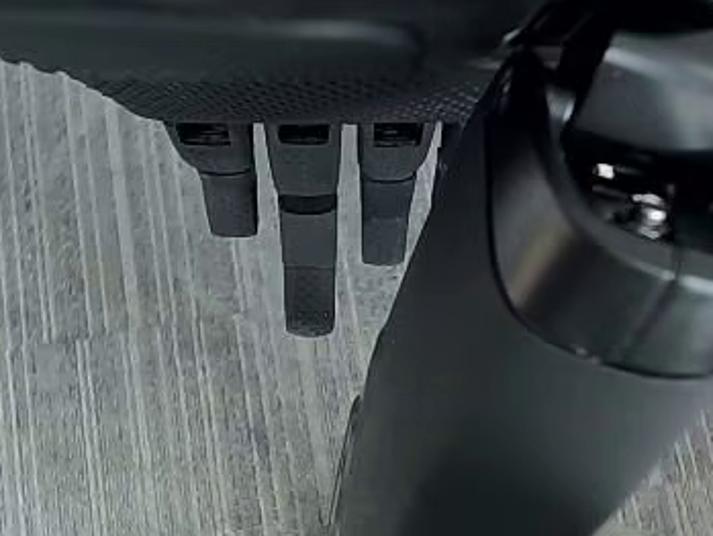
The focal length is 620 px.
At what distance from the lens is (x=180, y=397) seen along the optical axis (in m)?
0.574

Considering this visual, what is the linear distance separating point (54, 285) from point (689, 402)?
23.94 inches

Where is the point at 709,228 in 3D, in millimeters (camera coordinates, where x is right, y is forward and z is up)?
(33, 58, 4)

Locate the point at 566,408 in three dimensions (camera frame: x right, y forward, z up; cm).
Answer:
(2.2, 6.6, -1.5)

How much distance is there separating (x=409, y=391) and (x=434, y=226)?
2.3 centimetres

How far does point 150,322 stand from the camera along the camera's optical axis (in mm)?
581

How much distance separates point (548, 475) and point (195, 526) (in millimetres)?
553

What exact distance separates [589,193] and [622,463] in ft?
0.105

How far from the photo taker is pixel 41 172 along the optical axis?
59.6 cm

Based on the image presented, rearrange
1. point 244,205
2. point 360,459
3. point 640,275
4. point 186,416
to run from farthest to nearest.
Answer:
point 186,416
point 244,205
point 360,459
point 640,275

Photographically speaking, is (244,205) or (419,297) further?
(244,205)

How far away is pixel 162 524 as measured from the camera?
561 millimetres

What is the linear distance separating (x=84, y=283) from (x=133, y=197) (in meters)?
0.092

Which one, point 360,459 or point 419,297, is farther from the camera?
point 360,459

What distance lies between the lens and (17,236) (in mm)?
588

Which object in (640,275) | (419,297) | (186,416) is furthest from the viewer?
(186,416)

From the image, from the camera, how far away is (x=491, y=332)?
66 millimetres

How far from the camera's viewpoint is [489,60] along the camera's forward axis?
0.210ft

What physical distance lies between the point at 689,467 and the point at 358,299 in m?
0.342

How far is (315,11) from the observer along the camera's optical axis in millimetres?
55

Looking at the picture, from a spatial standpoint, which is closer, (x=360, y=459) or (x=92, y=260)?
(x=360, y=459)

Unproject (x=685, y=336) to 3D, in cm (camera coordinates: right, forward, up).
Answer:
(3.1, 5.8, -0.6)

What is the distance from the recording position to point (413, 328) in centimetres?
7.7
